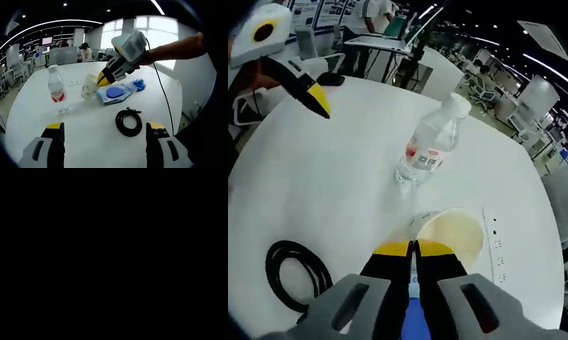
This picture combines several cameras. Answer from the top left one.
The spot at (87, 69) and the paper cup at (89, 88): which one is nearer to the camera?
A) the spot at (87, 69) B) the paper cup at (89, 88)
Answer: B
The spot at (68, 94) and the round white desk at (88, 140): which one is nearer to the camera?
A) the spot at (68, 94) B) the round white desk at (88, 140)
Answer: B
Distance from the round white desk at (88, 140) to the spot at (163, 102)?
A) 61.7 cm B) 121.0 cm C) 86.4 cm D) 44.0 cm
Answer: D
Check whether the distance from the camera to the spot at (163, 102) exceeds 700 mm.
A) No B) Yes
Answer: A
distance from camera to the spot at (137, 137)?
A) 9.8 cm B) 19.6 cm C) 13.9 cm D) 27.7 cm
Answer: B
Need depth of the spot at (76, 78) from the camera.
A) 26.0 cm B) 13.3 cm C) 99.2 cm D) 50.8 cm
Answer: D
